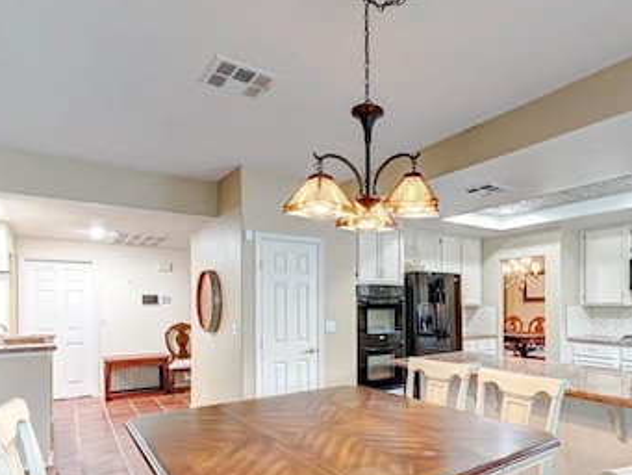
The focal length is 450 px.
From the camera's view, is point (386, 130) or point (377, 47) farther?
point (386, 130)

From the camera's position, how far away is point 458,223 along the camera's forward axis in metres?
5.11

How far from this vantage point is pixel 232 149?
153 inches

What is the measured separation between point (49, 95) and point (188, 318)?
502 centimetres

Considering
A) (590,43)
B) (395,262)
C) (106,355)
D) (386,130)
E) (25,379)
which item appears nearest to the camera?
(590,43)

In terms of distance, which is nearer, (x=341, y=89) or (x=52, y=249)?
(x=341, y=89)

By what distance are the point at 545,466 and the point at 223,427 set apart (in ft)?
4.45

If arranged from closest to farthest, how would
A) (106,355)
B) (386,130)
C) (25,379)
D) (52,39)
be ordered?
(52,39), (386,130), (25,379), (106,355)

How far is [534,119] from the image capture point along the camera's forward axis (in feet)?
8.64

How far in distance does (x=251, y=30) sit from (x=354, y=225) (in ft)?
3.35

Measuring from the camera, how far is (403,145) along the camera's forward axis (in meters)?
3.53

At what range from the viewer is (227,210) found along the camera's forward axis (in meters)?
4.67

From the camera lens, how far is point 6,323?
627cm

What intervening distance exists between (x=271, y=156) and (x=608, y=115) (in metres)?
2.59

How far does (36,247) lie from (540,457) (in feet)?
23.5

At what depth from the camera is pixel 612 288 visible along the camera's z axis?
4.56 m

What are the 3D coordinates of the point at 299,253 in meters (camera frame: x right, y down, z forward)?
(-0.11, 0.19, 4.54)

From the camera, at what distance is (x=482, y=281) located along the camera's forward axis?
586 centimetres

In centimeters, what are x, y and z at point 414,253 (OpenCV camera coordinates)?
(123, 21, 530)

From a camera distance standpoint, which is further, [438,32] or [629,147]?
[629,147]

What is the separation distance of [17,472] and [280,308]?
9.44 feet

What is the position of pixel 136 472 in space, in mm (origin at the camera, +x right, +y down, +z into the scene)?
(-1367, 1856, 3580)

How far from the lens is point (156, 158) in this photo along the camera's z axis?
4.23 meters
